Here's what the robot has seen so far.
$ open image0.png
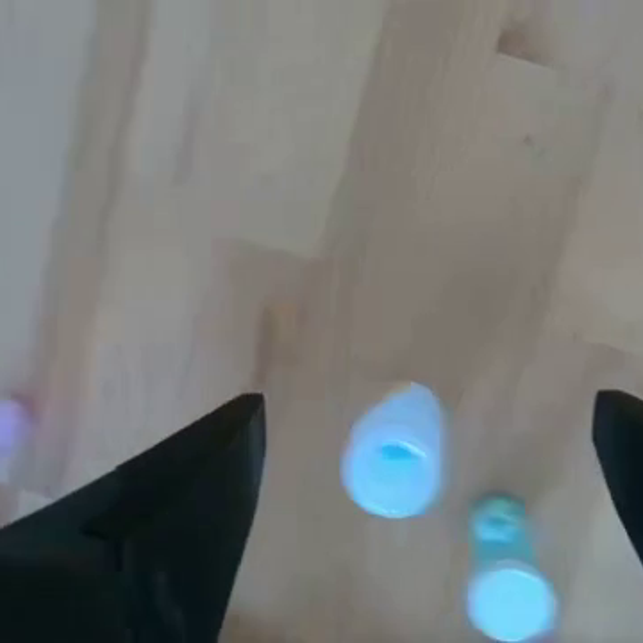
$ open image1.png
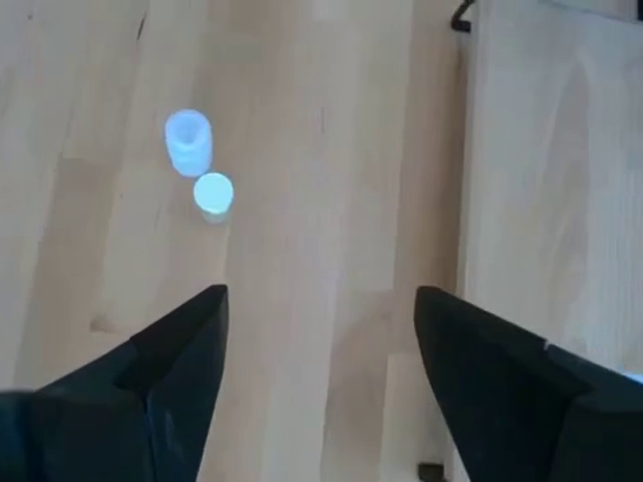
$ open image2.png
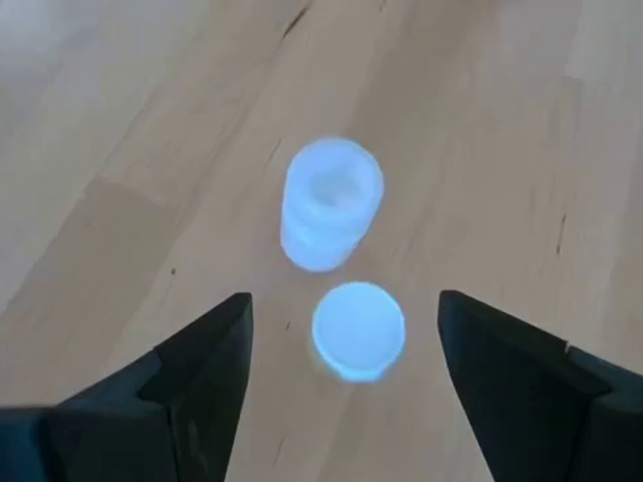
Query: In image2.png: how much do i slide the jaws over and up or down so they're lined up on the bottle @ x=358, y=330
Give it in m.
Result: Right by 0.00 meters, then down by 0.01 meters
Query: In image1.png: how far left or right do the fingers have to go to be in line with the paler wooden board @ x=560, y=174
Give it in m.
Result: Right by 0.22 meters
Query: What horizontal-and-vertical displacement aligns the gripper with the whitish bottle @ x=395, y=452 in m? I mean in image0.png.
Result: Left by 0.01 meters, then down by 0.05 meters
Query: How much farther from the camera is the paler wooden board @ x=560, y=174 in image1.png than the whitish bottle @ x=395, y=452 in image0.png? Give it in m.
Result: 0.17 meters
